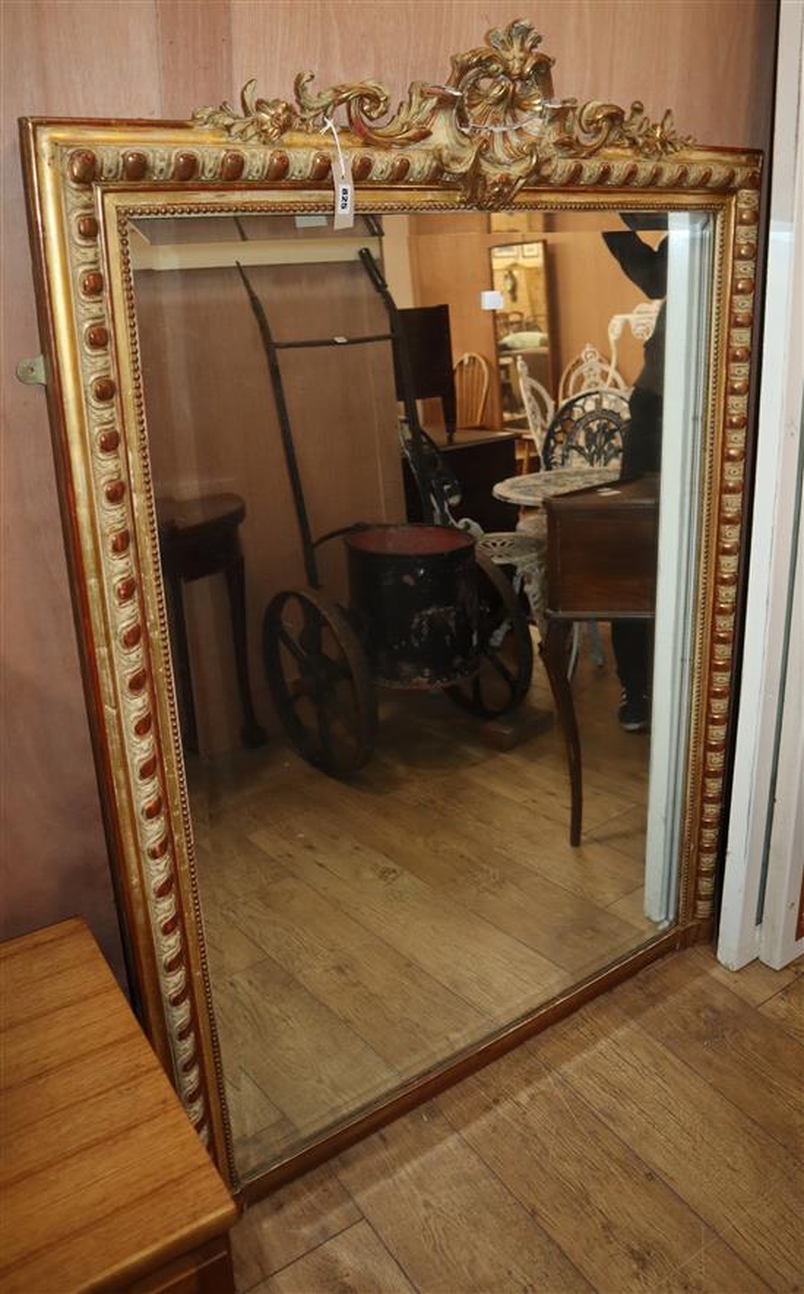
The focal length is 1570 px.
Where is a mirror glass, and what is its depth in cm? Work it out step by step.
Pixel: (417, 620)
Opposite edges: (388, 1095), (446, 218)
Size in pixels = sqrt((446 - 388)^2 + (1095 - 218)^2) = 879 px
Real size: about 122.0 cm
Distance = focal length * real size / size in pixels = 1570 * 122.0 / 879 = 217.9 cm
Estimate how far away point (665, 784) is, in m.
2.569
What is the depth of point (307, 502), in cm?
200.1
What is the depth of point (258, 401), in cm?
193.2
